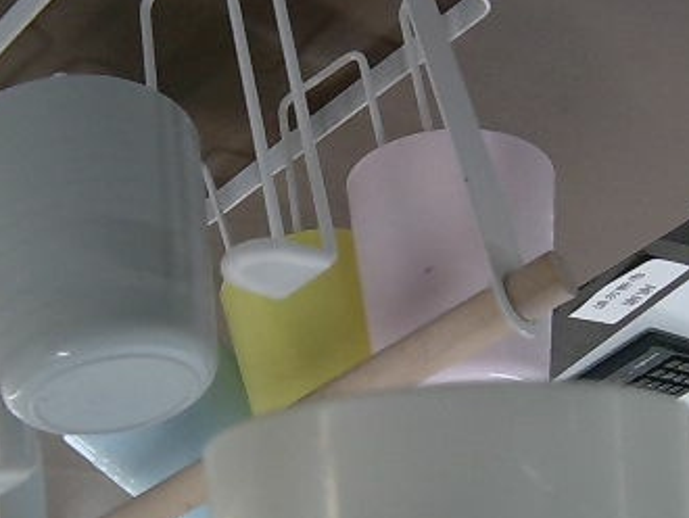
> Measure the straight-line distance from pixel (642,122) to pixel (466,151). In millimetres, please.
Approximately 236 mm.
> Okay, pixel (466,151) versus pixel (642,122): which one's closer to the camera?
That would be pixel (466,151).
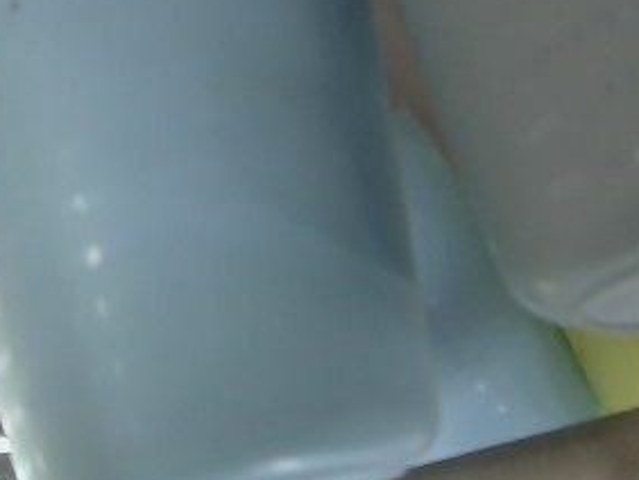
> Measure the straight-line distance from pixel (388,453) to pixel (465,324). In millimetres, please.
Approximately 82 mm.
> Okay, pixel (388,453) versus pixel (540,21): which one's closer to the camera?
That would be pixel (540,21).
